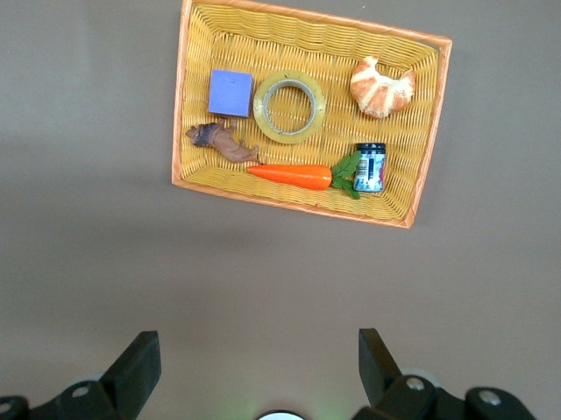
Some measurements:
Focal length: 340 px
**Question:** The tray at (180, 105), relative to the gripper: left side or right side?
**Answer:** Left.

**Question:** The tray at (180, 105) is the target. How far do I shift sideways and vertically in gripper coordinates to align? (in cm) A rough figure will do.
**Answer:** 14 centimetres left, 18 centimetres up.

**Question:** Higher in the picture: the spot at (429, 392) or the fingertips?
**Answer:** The fingertips.

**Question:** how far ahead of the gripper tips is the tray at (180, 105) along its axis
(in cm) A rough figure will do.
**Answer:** ~37 centimetres.

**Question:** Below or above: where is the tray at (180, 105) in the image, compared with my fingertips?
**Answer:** Above.

